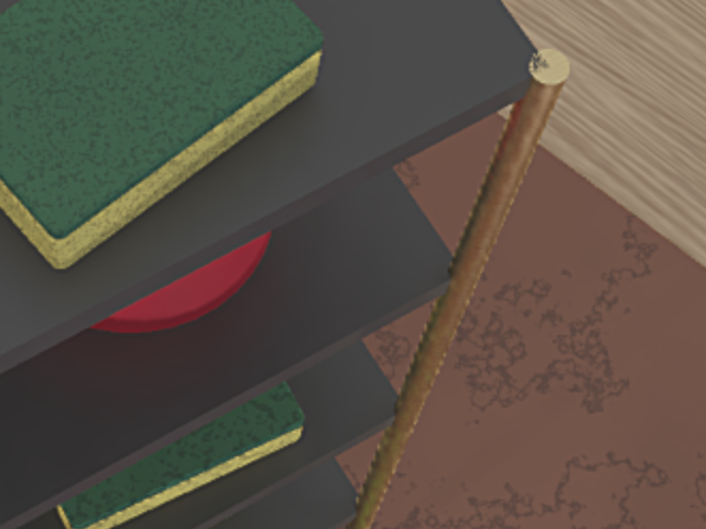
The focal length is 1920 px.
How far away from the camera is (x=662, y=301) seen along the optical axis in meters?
1.242

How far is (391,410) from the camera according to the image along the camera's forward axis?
855mm

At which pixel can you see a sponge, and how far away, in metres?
(120,77), 0.535 metres

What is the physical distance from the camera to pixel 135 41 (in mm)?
540

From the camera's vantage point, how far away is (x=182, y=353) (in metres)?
0.693

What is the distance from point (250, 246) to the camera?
67.9 cm

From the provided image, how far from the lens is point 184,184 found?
0.553m

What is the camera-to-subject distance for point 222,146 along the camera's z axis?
55.3 centimetres
